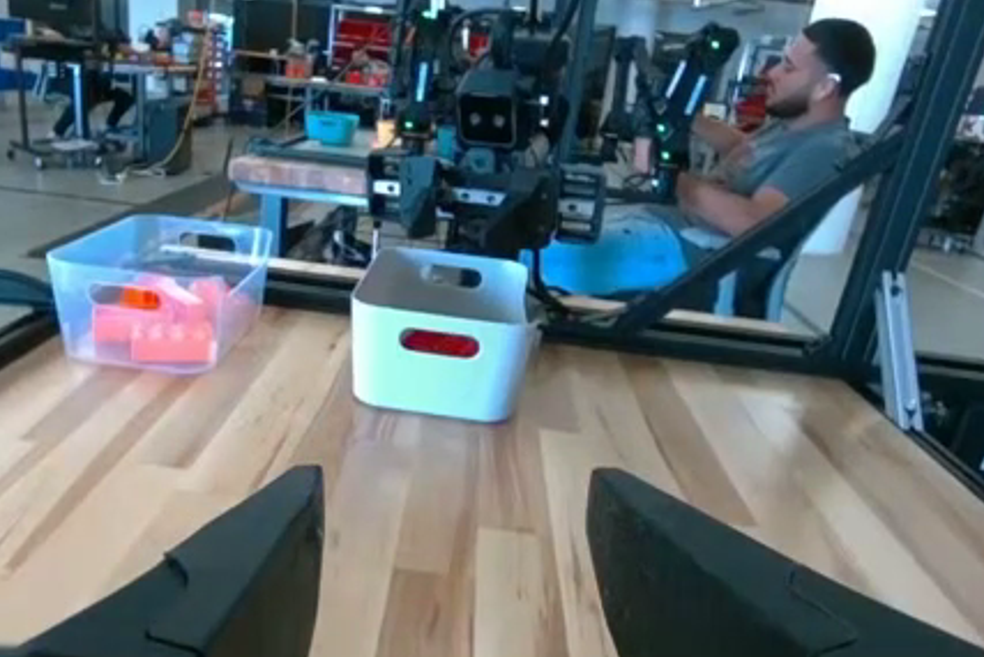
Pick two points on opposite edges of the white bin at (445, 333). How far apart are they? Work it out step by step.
Real size ≈ 12.7 cm
Opposite edges: (354, 322), (530, 346)
Size in pixels = √((530 - 354)² + (346 - 322)²) = 178 px
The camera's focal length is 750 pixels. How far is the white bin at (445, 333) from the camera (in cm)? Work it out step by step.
Distance = focal length · real size / size in pixels = 750 · 12.7 / 178 = 53.5 cm
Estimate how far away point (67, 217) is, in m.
4.192
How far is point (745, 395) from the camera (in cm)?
66.5
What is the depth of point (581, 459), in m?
0.522
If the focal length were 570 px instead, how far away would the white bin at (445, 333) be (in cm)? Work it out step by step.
Distance = focal length · real size / size in pixels = 570 · 12.7 / 178 = 40.7 cm
